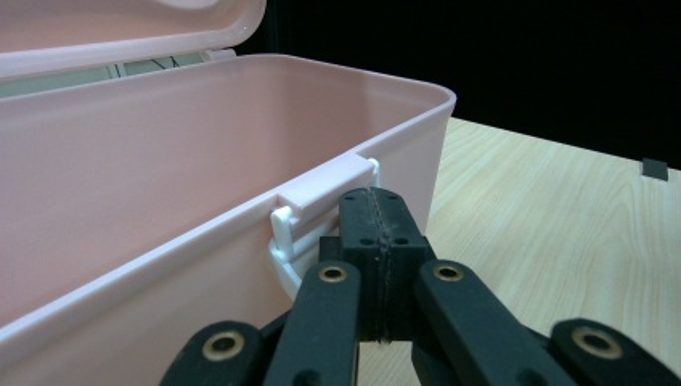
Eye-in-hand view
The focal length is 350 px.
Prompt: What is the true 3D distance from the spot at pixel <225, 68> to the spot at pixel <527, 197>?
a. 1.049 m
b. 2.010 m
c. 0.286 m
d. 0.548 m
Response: c

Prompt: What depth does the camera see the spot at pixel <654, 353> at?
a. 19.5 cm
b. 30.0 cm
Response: a

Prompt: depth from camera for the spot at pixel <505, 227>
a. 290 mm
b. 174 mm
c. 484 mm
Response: a

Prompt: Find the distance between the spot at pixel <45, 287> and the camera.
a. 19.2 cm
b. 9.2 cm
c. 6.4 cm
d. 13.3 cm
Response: a

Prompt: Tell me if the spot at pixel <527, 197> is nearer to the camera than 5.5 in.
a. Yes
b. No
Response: b

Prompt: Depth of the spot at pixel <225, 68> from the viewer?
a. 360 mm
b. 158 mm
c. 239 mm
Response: c

